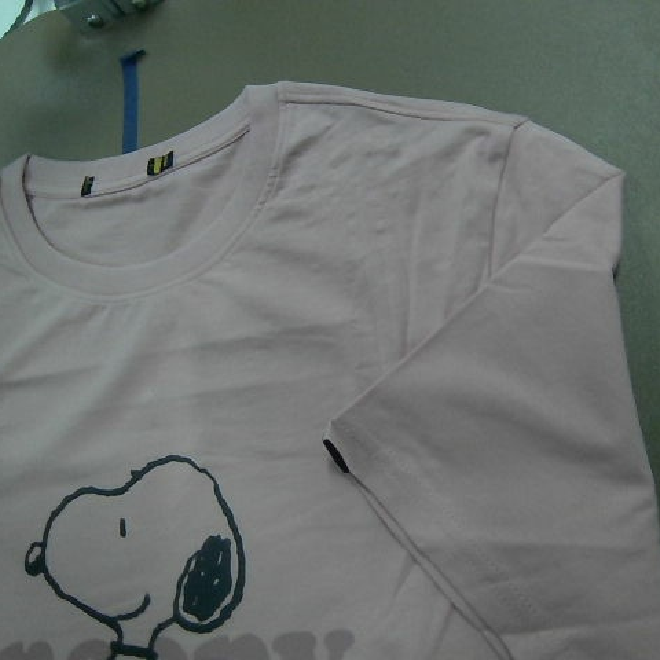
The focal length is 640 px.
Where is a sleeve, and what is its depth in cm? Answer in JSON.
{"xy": [495, 453], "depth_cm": 25.9}
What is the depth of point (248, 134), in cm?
34.6
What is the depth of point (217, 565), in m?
0.284
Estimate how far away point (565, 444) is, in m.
0.251
